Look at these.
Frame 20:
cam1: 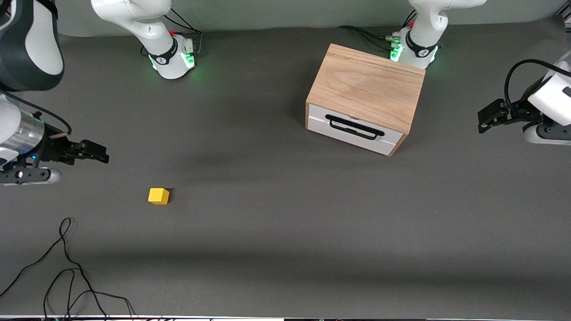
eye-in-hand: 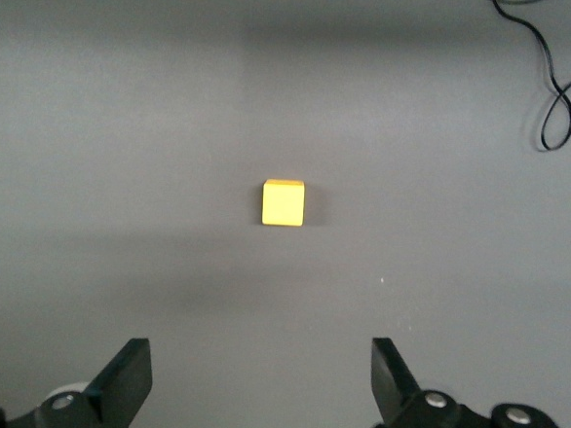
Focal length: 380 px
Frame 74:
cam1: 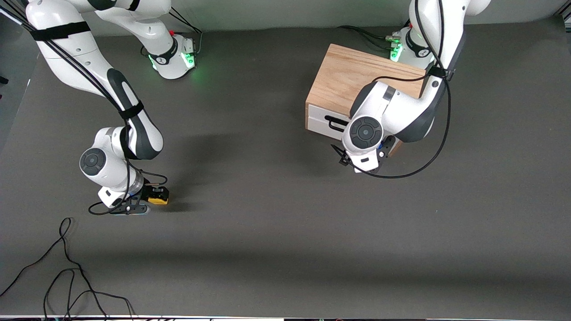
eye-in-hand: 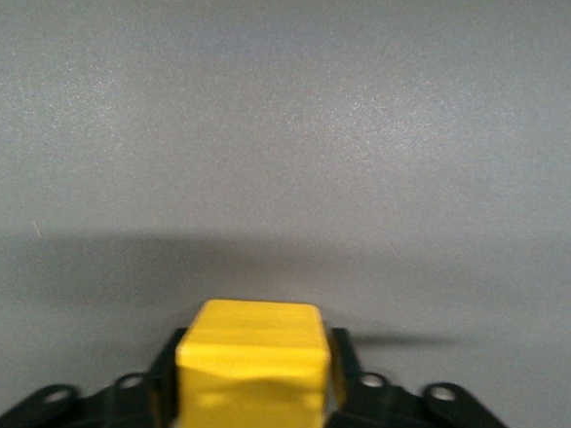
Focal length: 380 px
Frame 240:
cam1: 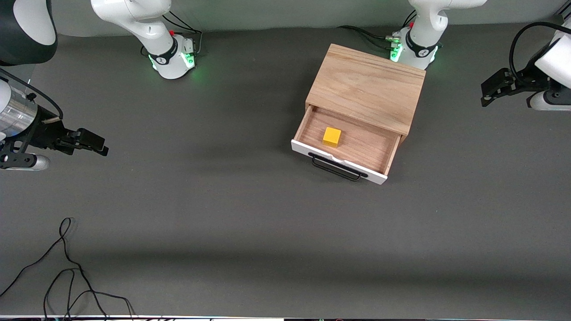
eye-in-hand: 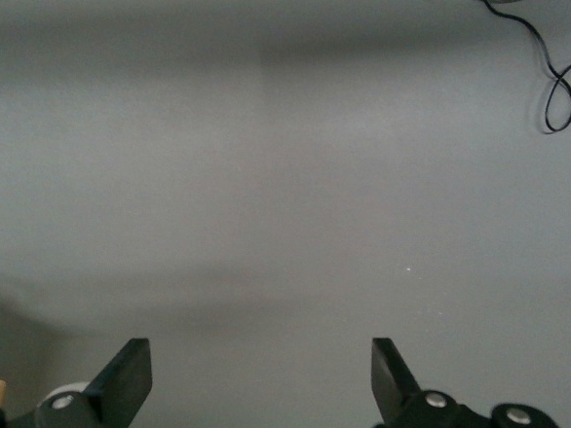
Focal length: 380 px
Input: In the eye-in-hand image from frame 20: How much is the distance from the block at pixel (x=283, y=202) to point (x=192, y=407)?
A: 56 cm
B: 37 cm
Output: B: 37 cm
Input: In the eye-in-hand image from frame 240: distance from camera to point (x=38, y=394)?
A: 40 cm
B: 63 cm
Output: B: 63 cm
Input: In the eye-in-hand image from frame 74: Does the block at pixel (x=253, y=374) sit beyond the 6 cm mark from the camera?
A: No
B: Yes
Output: B: Yes
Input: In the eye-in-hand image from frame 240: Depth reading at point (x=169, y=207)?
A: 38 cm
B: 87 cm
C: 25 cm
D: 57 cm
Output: D: 57 cm
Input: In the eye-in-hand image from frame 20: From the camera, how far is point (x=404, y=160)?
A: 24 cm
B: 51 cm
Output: B: 51 cm
